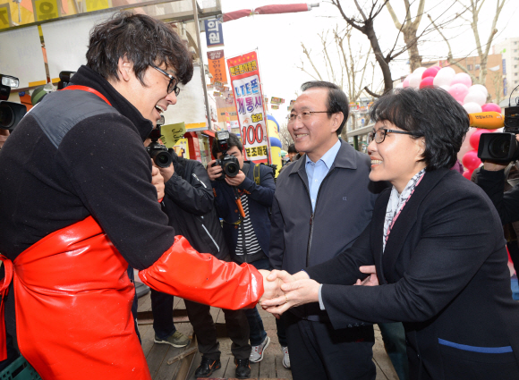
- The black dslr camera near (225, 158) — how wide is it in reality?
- 0.15 m
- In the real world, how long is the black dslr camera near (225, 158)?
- 0.27 m
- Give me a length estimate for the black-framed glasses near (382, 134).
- 0.16 m
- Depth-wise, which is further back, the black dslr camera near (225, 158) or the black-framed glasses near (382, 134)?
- the black dslr camera
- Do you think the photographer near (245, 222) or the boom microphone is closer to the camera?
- the boom microphone
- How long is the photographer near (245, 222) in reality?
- 1.45 m
